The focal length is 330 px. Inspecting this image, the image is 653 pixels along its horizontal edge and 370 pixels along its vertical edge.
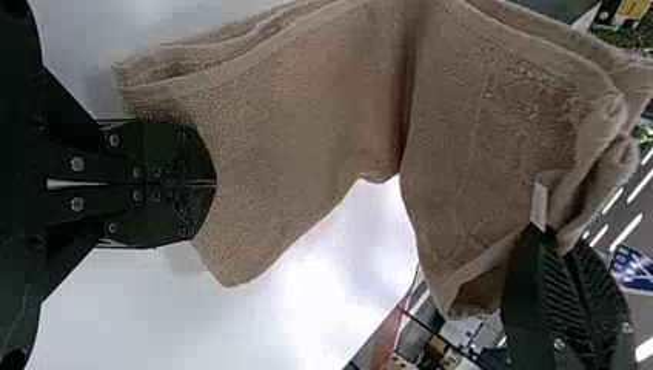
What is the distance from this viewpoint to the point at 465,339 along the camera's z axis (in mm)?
7681

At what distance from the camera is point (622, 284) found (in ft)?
8.18
